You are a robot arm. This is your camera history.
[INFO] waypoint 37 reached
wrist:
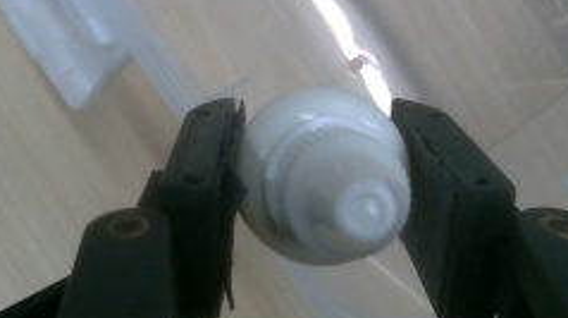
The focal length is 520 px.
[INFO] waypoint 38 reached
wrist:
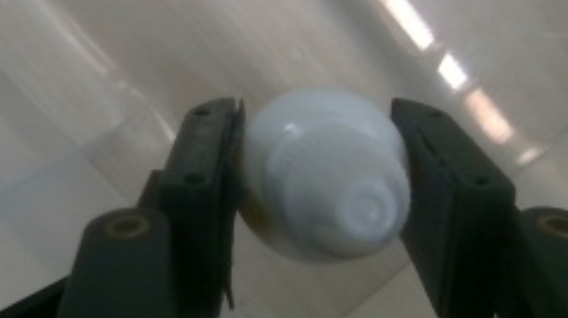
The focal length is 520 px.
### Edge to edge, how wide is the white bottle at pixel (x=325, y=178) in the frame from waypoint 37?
2.7 centimeters

